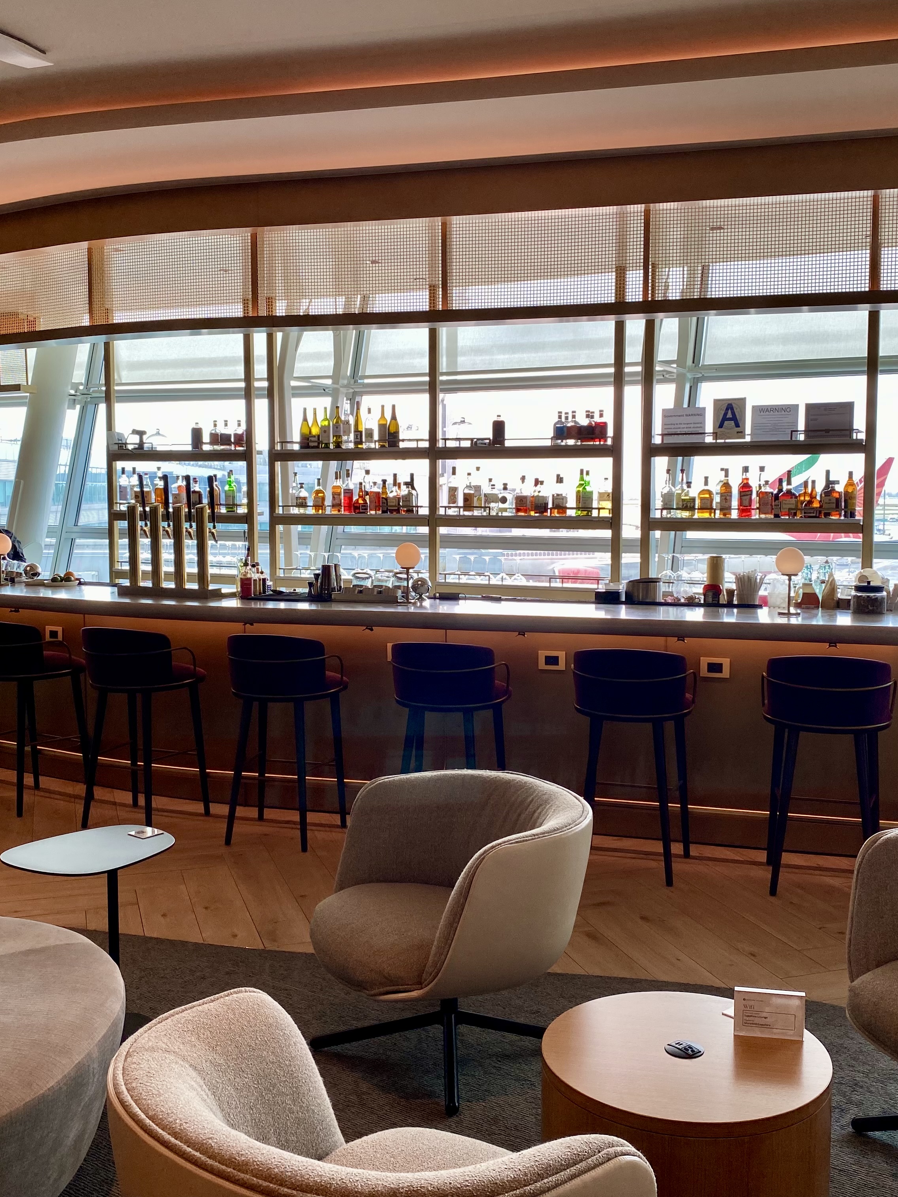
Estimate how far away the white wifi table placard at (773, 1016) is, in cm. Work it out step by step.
Opposite edges: (733, 1013), (804, 1013)
Real span ≈ 15.8 cm
Apparent span = 804 - 733 = 71 px
Focal length ≈ 1050 px
Distance = focal length × real span / apparent span = 1050 × 15.8 / 71 = 233.7 cm
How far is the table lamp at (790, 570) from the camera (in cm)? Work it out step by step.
Opposite edges: (800, 549), (784, 610)
Real span ≈ 32.8 cm
Apparent span = √((800 - 784)² + (610 - 549)²) = 63 px
Distance = focal length × real span / apparent span = 1050 × 32.8 / 63 = 546.7 cm
